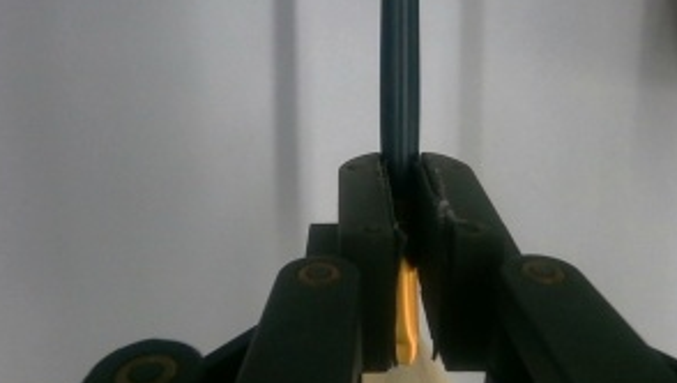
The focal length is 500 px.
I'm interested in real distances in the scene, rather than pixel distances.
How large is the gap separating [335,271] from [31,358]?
14.9cm

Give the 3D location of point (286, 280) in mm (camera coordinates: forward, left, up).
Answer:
(72, 7, -13)

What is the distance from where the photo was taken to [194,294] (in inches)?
6.90

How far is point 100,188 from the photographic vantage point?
0.17 meters

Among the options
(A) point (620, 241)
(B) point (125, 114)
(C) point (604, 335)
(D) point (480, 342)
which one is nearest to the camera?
(C) point (604, 335)

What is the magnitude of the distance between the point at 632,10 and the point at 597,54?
2.0cm

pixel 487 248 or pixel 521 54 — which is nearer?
pixel 487 248

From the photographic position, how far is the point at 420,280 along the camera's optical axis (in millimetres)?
93

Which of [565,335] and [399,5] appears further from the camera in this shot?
[399,5]

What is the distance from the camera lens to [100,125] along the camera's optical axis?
0.537 feet

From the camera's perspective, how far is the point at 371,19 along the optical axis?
0.555ft

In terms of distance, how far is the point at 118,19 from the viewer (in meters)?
0.16

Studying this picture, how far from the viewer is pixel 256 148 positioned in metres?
0.17

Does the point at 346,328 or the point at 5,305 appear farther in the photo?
the point at 5,305

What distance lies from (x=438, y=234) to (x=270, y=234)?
0.10 metres

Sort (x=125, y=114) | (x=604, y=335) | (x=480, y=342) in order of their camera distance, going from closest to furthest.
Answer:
1. (x=604, y=335)
2. (x=480, y=342)
3. (x=125, y=114)

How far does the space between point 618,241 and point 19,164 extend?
21.6cm

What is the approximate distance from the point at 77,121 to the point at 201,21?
0.165 feet

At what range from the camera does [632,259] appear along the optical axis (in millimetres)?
195

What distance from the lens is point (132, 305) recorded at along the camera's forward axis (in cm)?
17.3

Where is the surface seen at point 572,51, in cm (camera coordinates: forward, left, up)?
(17.9, -8.5, 5.1)

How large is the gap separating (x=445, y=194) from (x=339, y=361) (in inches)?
1.51

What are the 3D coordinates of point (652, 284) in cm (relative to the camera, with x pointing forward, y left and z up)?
(19.8, -13.0, -3.9)
